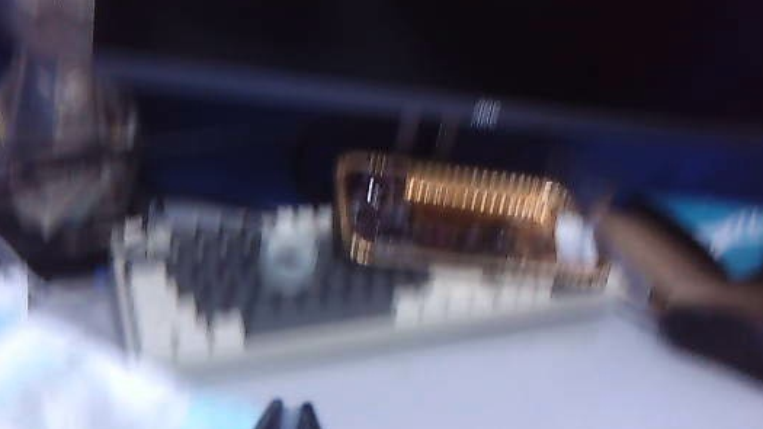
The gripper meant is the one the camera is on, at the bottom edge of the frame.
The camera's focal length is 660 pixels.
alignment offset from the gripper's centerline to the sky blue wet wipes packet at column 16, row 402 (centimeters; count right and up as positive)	-16.5, -19.7
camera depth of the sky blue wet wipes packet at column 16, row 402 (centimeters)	33.7
